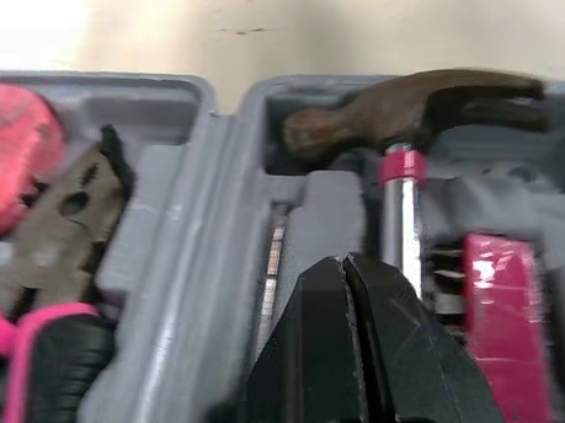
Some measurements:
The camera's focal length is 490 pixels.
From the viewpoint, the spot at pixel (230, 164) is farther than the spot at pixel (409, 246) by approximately 3.2 cm.
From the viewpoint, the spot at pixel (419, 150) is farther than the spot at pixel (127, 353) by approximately 2.4 cm.
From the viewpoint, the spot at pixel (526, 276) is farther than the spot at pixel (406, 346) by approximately 5.2 cm.
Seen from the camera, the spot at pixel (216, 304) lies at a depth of 11.7 cm.
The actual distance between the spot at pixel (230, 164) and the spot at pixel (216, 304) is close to 4.7 cm.
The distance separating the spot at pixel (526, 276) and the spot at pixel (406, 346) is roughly 6.8 cm.
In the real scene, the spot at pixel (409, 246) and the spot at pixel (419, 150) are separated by 3.2 cm, point to point.
